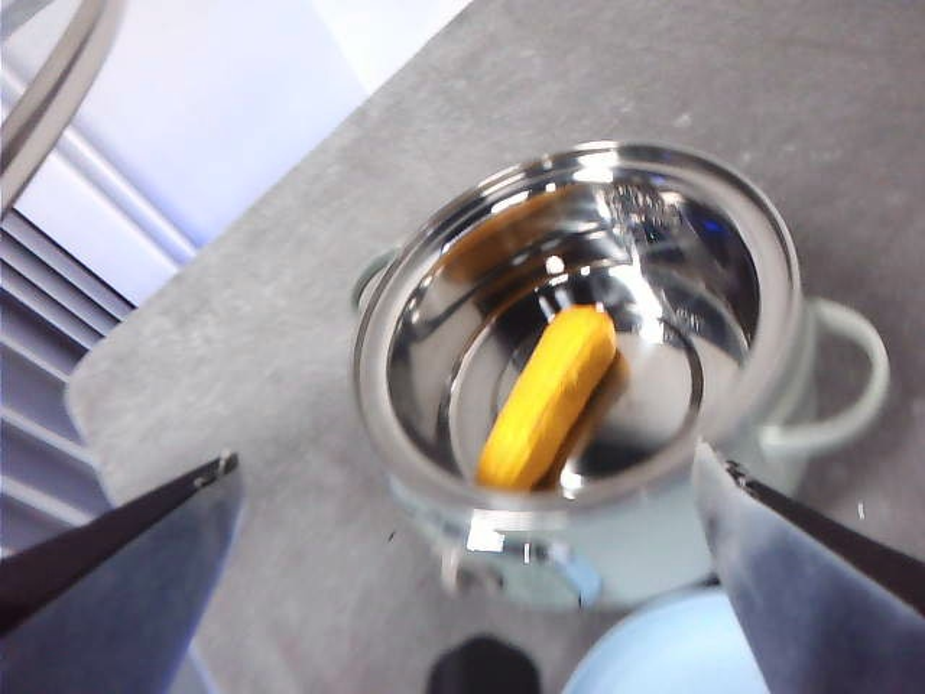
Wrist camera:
(1) Measured from the gripper fingertips, where does the corn sit? Use centimetres and the camera axes x right, y up, z forward, and give x, y, z.
Solution: (4.3, -0.4, 23.4)
